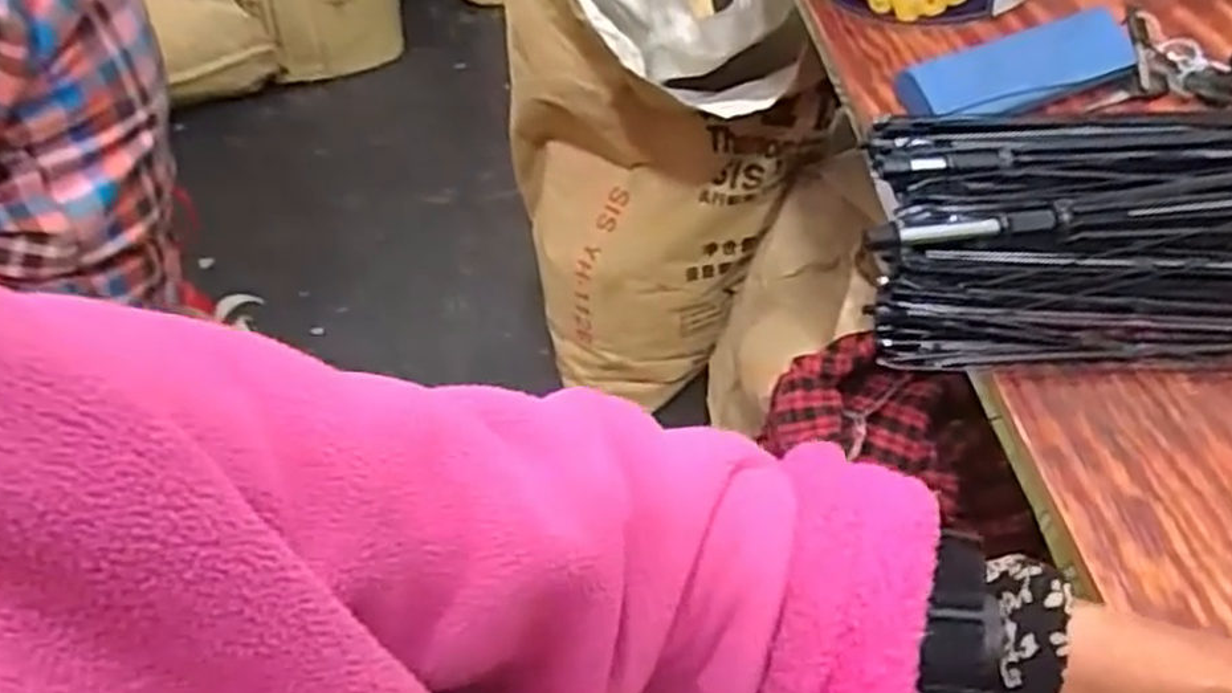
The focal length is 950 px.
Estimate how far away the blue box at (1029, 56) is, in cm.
64.7
